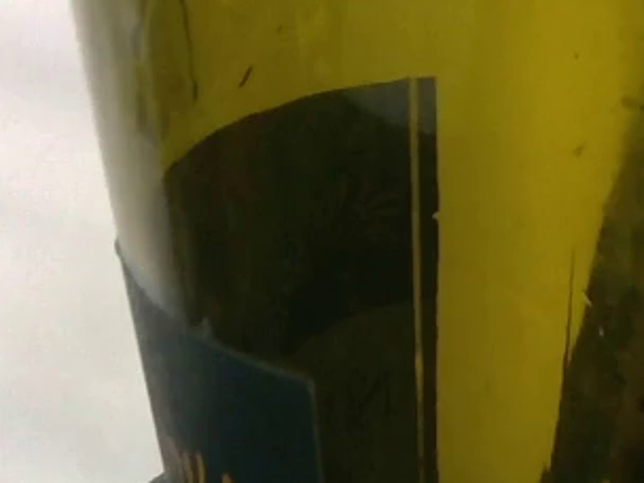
Question: From the camera, how far is point (168, 109)?
[a] 10.1 cm
[b] 3.7 cm
[c] 6.1 cm
[d] 2.3 cm
Answer: c

Question: Tell me: point (162, 361) or point (115, 407), which is nearer the camera?
[a] point (115, 407)
[b] point (162, 361)
Answer: b

Question: Point (511, 471) is how far from the camera?
[a] 5.9 cm
[b] 14.0 cm
[c] 9.1 cm
Answer: a

Question: How far away does point (9, 45) sit from the point where this was shot?
[a] 29.8 cm
[b] 17.3 cm
[c] 10.1 cm
Answer: a

Question: In this picture, how far from the camera is point (7, 386)?
[a] 13.5 cm
[b] 57.3 cm
[c] 27.8 cm
Answer: c

Question: Estimate how far point (7, 386) lies from point (162, 361) in the physical scene.
[a] 22.1 cm
[b] 34.9 cm
[c] 14.0 cm
Answer: a

Question: Depth of point (191, 261) from the viewer?
[a] 1.5 cm
[b] 13.2 cm
[c] 3.1 cm
[d] 6.4 cm
Answer: d

Question: how far apart point (115, 407) and point (168, 109)
[a] 14.7 cm
[b] 23.0 cm
[c] 36.0 cm
Answer: b

